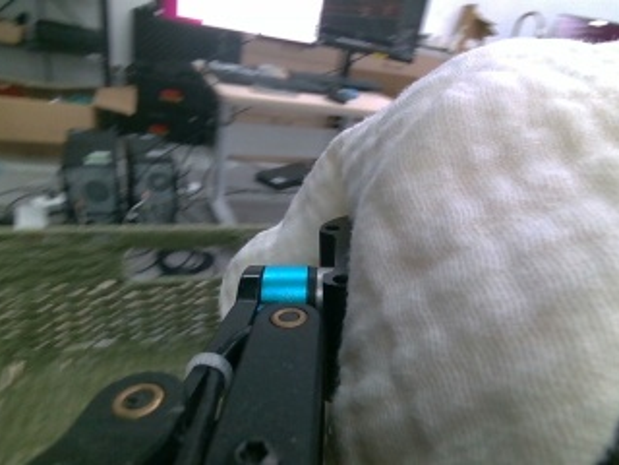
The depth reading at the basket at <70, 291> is 0.32 m.
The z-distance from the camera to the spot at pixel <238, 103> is 1.37 m.
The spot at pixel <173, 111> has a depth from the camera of 2.60 m.
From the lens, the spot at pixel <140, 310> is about 0.35 m away.
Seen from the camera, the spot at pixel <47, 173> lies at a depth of 2.14 m.
